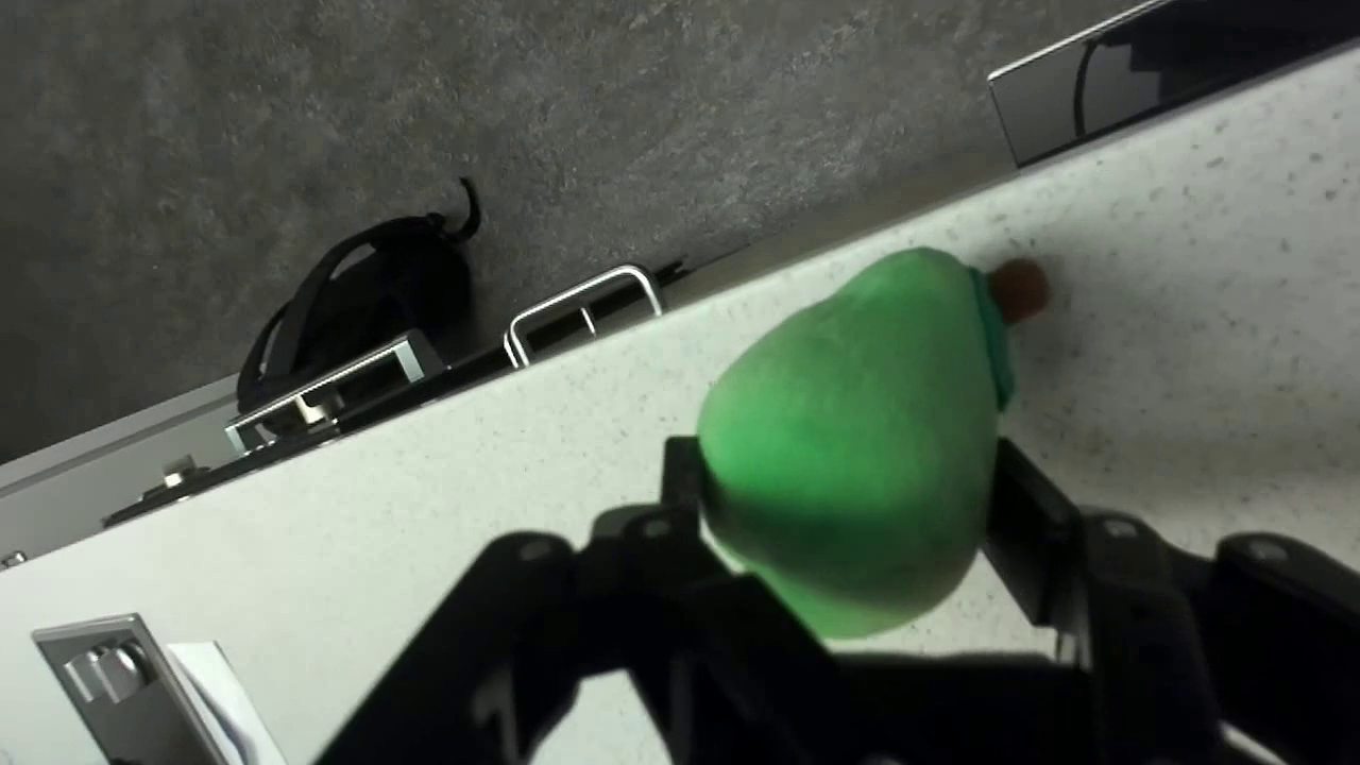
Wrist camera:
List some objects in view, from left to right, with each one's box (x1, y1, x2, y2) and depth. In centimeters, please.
- white paper: [165, 642, 287, 765]; 59.9 cm
- black backpack: [237, 178, 481, 414]; 147.7 cm
- black glossy panel: [990, 0, 1360, 166]; 21.5 cm

